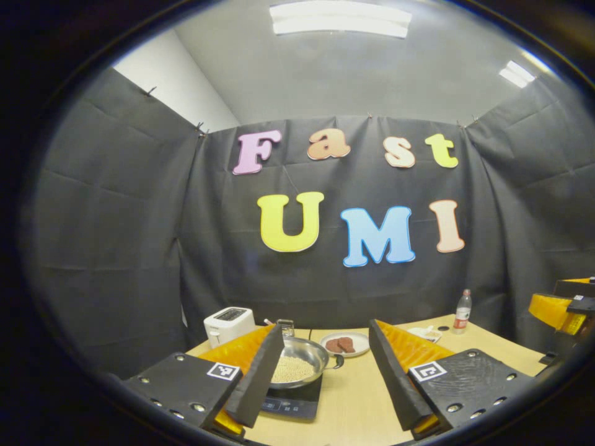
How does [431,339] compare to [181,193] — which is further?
[181,193]

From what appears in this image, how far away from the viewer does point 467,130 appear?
0.88m

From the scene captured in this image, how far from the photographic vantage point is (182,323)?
85.3 centimetres

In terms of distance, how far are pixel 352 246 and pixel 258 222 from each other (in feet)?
1.67

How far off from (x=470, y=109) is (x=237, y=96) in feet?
10.81

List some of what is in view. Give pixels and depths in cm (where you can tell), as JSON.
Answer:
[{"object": "induction cooktop", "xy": [293, 406]}, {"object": "pot", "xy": [300, 362], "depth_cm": 47.7}, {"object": "flat black plate", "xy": [181, 386]}, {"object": "small square black-and-white coded marker", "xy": [223, 371]}]

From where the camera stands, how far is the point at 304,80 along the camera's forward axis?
187.2 centimetres

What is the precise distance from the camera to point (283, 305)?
0.94m

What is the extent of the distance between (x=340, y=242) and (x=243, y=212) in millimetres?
558

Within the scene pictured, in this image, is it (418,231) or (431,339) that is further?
(418,231)

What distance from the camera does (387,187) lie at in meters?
0.98

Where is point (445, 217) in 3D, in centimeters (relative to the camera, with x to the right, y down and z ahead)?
(80.3, -4.3, 86.7)

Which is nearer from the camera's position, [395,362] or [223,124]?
[395,362]

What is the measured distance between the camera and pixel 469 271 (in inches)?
28.87

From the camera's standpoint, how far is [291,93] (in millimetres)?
2118

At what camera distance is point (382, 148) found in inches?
40.90

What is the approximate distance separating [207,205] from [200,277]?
48.4cm

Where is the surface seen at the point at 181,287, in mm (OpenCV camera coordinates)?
(-729, 434, 1007)
